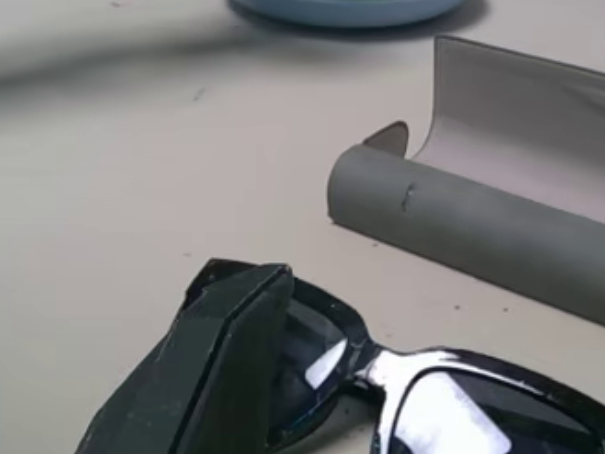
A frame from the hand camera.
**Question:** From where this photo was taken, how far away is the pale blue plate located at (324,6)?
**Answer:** Maybe 44.1 cm.

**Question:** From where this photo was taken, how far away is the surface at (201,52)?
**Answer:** Maybe 43.1 cm.

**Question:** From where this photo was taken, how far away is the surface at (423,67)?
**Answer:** Maybe 41.4 cm.

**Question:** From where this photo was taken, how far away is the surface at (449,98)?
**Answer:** Maybe 31.6 cm.

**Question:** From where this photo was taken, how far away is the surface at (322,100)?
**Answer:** Maybe 37.4 cm.

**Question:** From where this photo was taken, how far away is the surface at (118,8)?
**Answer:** Maybe 49.6 cm.

